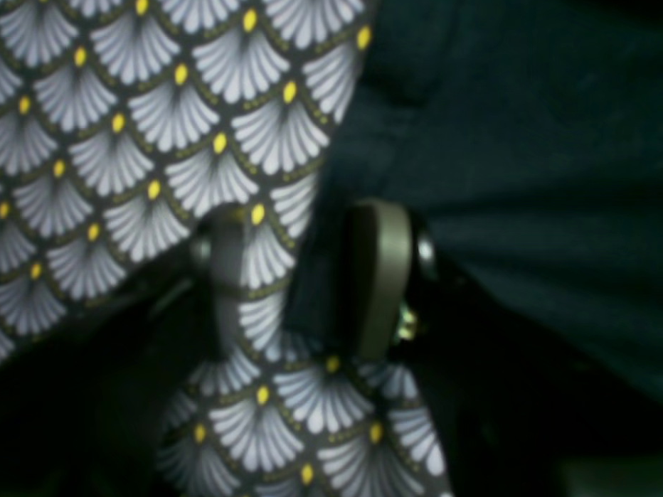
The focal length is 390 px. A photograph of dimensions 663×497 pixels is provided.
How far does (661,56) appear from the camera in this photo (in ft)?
0.355

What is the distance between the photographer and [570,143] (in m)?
0.112

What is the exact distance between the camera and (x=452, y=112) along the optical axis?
4.56 inches

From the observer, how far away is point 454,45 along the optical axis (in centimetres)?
11.3

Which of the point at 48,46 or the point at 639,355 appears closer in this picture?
the point at 639,355

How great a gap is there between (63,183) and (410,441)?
149 mm

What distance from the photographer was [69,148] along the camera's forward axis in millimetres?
132

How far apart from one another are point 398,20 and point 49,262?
5.71 inches

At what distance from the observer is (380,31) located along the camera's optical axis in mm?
116

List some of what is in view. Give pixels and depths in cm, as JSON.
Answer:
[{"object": "T-shirt", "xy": [550, 170], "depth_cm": 11.3}]

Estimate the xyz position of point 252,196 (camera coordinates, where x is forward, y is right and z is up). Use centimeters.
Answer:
(12.5, -2.6, 1.7)

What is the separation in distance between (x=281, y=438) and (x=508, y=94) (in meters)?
0.128

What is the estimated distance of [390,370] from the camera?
122mm

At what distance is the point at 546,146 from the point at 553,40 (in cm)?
2.9

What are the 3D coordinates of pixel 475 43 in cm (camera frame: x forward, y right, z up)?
(11.2, 4.0, 5.8)

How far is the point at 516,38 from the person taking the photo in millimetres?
111
